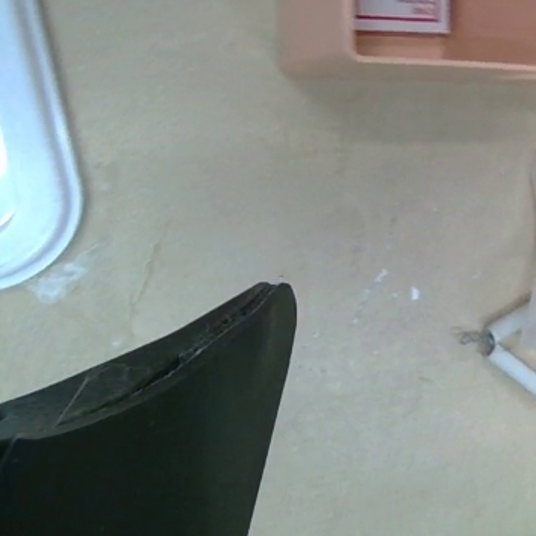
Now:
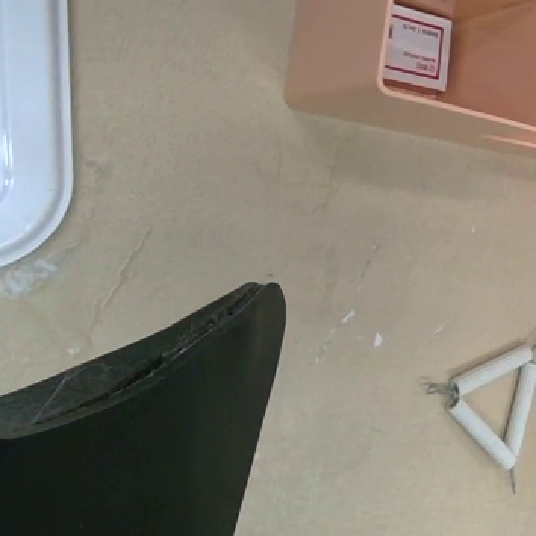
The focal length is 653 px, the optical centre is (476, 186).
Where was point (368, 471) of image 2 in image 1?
[423, 418]
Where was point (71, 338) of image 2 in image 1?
[113, 332]
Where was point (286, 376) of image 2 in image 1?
[327, 340]
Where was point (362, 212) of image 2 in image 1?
[380, 171]
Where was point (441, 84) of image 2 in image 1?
[443, 26]
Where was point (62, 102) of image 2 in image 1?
[54, 111]
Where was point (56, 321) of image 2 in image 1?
[95, 318]
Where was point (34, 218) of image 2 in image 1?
[49, 229]
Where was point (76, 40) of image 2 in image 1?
[57, 45]
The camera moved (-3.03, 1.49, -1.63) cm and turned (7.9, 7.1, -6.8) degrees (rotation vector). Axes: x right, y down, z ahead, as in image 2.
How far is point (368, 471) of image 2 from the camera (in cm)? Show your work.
In image 1: (423, 418)
Lens distortion: small
Without the rotation = (423, 418) rotated by (-7.9, -7.1, 6.8) degrees = (299, 518)
Shift in x = 299 - 368 = -69 px
Pixels from centre = 299 - 476 = -177 px
Depth = (focal length · move right - pixels from centre · move ahead) / shift = (653 · (-3.03) - (-177) · (-1.63)) / (-69) = (-1978.59 - 288.51) / (-69) = -2267.1 / (-69) = 32.9 cm
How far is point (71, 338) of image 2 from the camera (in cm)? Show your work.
In image 1: (113, 332)
Lens distortion: small
Without the rotation = (113, 332) rotated by (-7.9, -7.1, 6.8) degrees = (-42, 392)
Shift in x = -42 - 71 = -113 px
Pixels from centre = -42 - 476 = -518 px
Depth = (focal length · move right - pixels from centre · move ahead) / shift = (653 · (-3.03) - (-518) · (-1.63)) / (-113) = (-1978.59 - 844.34) / (-113) = -2822.93 / (-113) = 25.0 cm
